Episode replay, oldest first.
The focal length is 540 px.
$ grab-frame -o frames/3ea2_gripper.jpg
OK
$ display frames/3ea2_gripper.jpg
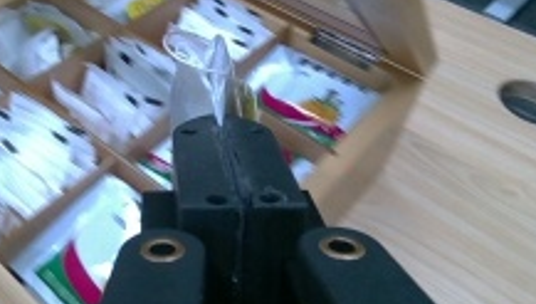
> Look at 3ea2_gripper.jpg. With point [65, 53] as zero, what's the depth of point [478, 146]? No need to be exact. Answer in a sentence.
The camera's distance to point [478, 146] is greater than its distance to point [65, 53] by 10 centimeters.
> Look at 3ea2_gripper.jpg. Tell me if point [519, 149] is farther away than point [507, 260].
Yes
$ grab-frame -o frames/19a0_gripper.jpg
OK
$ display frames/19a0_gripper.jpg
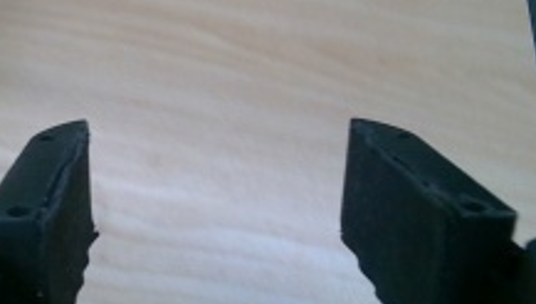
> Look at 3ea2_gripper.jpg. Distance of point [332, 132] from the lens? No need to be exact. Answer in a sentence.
The distance from the camera to point [332, 132] comes out to 27 centimeters.
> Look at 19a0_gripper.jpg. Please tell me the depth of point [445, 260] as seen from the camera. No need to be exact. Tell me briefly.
The camera is separated from point [445, 260] by 8 centimeters.
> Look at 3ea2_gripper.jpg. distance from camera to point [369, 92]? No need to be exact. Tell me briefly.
Measured from the camera, point [369, 92] is 29 centimeters away.
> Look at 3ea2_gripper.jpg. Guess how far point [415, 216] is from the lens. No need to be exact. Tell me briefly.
In camera coordinates, point [415, 216] has a depth of 34 centimeters.
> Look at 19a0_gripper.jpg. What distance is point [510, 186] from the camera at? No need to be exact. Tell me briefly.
The depth of point [510, 186] is 24 centimeters.
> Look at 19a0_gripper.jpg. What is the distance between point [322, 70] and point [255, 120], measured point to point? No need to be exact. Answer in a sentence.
In the real scene, point [322, 70] and point [255, 120] are separated by 5 centimeters, point to point.
